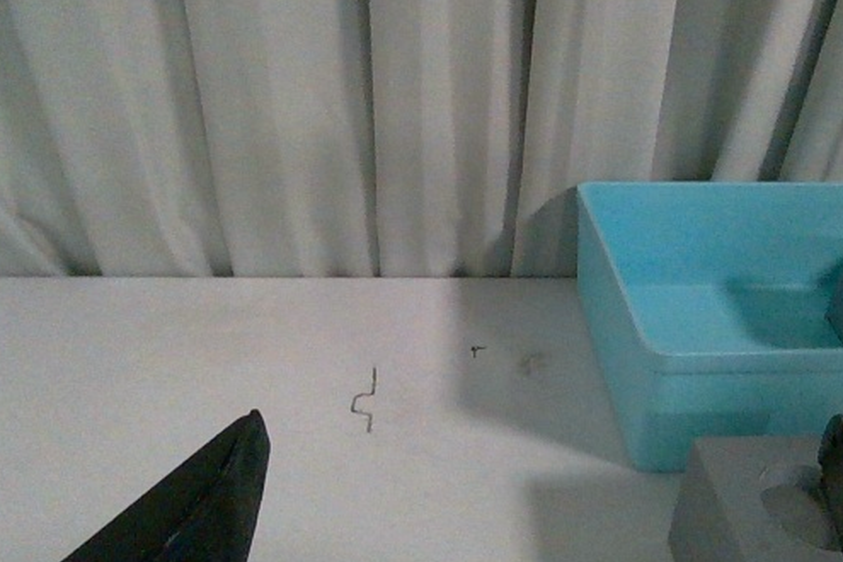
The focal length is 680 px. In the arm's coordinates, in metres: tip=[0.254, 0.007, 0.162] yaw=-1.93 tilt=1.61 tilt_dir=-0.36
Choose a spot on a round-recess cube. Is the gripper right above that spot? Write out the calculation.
Round-recess cube: at (758, 535)
Going straight down, the gripper lands: below the image
Offset right in the image ≈ 0.126 m
Offset up in the image ≈ 0.131 m
Image right, in the arm's axes = (cos(yaw), sin(yaw)) = (cos(-1.93), sin(-1.93)) = (-0.352, -0.936)
Image up, in the arm's axes = (-sin(yaw), cos(yaw)) = (0.936, -0.352)
Move = offset right × image right + offset up × image up = 0.126 × (-0.352, -0.936) + 0.131 × (0.936, -0.352) = (0.078, -0.164) m
New position = tip + move = (0.254, 0.007) + (0.078, -0.164) = (0.332, -0.157) m
Length of the move = √(0.078² + (-0.164)²) = 0.182 m
Lined up (within 0.02 m)? 0.182 ≥ 0.02, so no
